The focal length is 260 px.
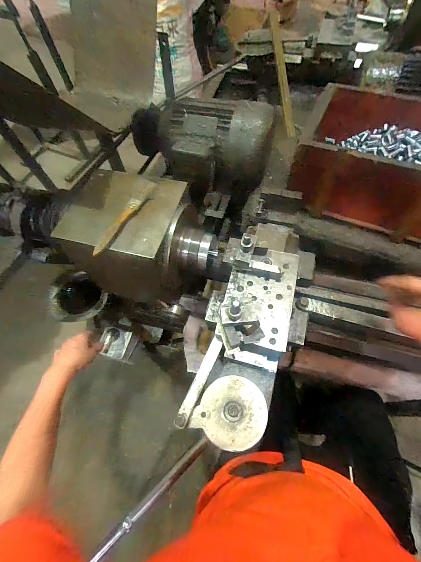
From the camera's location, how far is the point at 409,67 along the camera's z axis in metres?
0.65

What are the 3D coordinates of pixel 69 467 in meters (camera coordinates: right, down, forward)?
(-0.554, 0.729, 1.013)

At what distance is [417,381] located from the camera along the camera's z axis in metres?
0.55

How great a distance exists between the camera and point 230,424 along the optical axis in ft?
1.26

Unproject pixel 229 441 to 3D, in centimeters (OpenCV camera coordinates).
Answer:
(2.7, 23.1, 37.3)

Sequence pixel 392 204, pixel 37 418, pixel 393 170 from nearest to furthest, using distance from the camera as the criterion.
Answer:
1. pixel 37 418
2. pixel 393 170
3. pixel 392 204

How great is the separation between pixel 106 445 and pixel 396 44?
6.073 feet

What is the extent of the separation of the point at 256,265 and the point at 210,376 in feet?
0.67

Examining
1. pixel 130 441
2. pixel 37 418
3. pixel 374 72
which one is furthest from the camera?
pixel 130 441

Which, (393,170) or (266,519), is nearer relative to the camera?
(266,519)

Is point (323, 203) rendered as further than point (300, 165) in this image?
Yes

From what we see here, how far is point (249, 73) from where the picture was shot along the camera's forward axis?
3.535ft

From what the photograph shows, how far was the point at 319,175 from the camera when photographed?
20.78 inches

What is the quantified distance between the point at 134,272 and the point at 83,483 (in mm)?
954

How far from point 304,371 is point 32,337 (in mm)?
1741

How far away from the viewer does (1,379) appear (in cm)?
140.3

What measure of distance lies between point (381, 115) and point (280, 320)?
1.801 ft

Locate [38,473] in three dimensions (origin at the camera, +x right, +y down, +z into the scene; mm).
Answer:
(-244, 273, 366)

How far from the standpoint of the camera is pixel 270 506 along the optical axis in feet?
1.05

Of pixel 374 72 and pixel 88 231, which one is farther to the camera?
pixel 374 72

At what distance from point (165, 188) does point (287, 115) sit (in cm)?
75.0

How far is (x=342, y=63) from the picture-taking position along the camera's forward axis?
0.88 m

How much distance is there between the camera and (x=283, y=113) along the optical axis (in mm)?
929
